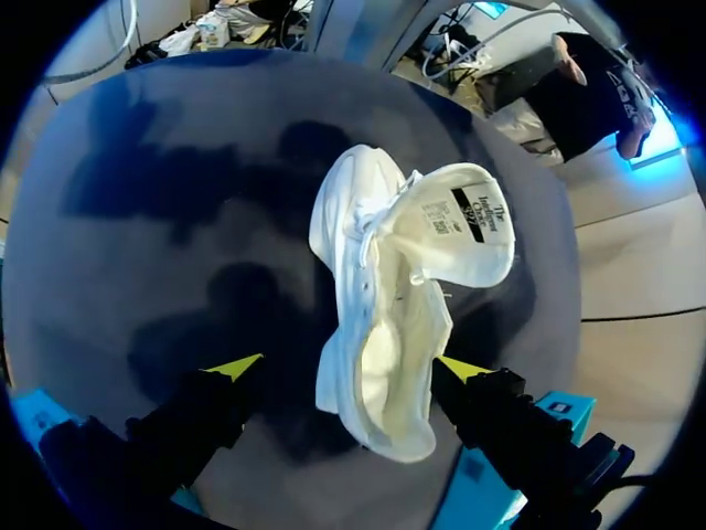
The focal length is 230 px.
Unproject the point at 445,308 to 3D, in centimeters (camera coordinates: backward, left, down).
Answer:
(-14.9, -6.4, 2.6)

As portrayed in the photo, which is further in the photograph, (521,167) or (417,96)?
(521,167)

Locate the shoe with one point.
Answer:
[386,277]

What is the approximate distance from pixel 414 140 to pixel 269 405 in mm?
392

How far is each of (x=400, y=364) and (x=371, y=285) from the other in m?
0.115

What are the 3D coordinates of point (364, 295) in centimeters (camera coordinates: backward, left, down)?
(-13.7, -0.8, 1.5)

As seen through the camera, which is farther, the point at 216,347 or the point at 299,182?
the point at 299,182

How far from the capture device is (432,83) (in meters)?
1.529

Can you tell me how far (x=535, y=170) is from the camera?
1.475 feet

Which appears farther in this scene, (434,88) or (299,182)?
(434,88)

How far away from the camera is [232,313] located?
20.5cm

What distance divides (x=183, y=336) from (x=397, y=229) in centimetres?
22.5

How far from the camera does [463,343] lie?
0.928 ft

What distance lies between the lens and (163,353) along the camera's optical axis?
0.174m

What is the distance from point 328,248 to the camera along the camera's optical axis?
21.0 centimetres

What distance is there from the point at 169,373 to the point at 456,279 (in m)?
0.281

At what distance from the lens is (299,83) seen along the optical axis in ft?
0.845

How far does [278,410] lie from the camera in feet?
0.671
